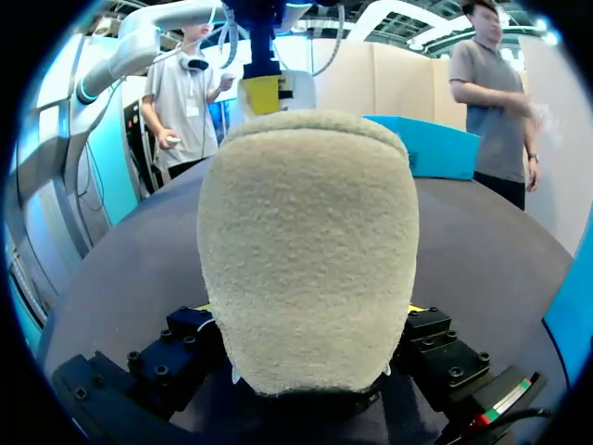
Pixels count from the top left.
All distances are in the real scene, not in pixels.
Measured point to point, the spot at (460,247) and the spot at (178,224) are 39 centimeters apart.
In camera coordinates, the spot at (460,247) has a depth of 18 centimeters.
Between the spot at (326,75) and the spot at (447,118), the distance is 141 centimeters.
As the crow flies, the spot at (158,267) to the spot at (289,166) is 22 centimeters.
